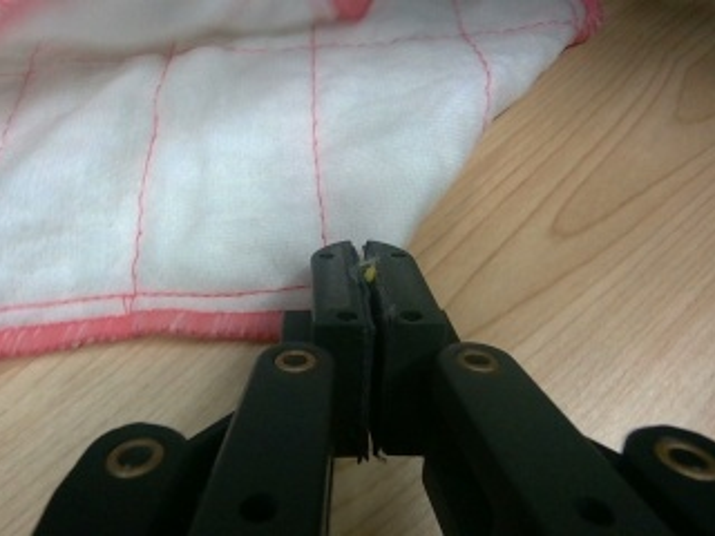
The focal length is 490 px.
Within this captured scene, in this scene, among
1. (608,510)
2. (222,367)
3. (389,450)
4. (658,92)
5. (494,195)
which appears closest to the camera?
(608,510)

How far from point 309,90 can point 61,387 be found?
9.8 centimetres

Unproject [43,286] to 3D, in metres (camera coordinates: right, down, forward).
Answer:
(-0.075, 0.005, 0.109)

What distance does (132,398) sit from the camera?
0.325 feet

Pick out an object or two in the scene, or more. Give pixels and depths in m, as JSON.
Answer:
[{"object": "cloth", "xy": [175, 168], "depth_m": 0.115}]

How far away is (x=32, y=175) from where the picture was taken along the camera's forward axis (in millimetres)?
110

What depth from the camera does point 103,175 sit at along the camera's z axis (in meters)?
0.112

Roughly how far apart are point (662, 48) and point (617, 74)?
2.1 centimetres

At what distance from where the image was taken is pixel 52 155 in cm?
11.5

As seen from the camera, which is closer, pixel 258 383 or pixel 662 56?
pixel 258 383

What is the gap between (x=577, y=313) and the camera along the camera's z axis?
11.5 cm

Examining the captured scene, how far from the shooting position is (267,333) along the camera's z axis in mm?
96

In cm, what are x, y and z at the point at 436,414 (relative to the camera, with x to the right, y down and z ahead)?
(1.2, 2.2, 7.5)

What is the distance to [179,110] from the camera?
0.128 m

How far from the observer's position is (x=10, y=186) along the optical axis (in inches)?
4.51

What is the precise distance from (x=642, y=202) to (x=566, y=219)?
0.021 meters

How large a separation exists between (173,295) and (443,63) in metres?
0.098

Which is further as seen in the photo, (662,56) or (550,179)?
(662,56)
